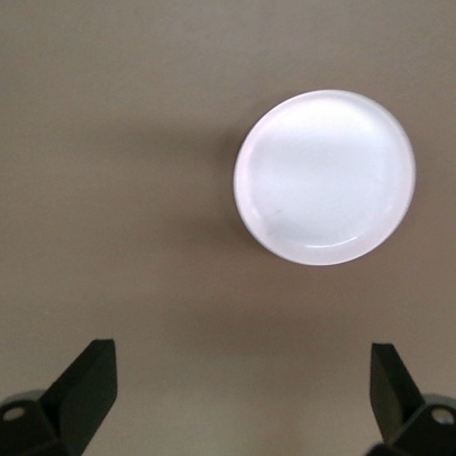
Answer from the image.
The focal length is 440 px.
Advance the TCP 450 mm along its approach direction: would it remain short of the pink plate near x=322, y=179? Answer yes or no.
=> no
Shift the hand to face the pink plate near x=322, y=179: how much over and up or down, in mm?
=> 64 to the right and 42 up
